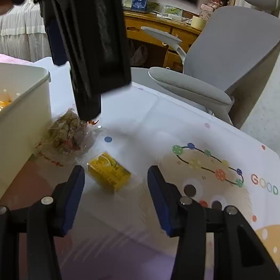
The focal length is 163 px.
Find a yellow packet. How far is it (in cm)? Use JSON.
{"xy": [108, 172], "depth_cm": 16.5}
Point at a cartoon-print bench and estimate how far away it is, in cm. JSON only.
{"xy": [208, 129], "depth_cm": 25.4}
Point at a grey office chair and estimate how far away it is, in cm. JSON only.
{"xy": [235, 44], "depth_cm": 39.8}
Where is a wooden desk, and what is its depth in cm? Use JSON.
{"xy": [158, 23], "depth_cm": 82.0}
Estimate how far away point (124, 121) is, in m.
0.25
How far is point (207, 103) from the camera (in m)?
0.35
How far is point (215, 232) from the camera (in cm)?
6.2
